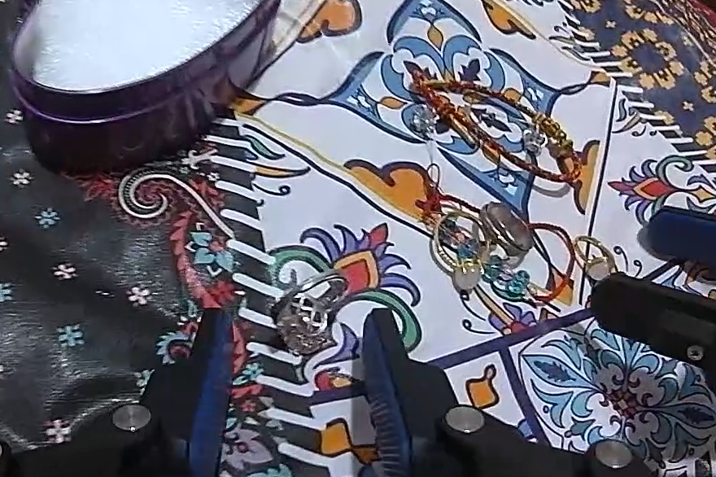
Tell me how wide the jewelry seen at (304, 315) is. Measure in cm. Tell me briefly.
From the image, the width of the jewelry seen at (304, 315) is estimated at 1.9 centimetres.
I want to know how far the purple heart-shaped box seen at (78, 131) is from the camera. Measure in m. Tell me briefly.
The purple heart-shaped box seen at (78, 131) appears at a camera distance of 0.130 metres.
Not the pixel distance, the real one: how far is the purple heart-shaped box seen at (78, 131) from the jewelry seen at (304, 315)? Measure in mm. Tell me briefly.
The purple heart-shaped box seen at (78, 131) and the jewelry seen at (304, 315) are 81 millimetres apart.
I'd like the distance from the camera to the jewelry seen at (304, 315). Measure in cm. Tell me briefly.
The jewelry seen at (304, 315) lies at roughly 13.4 centimetres from the camera.
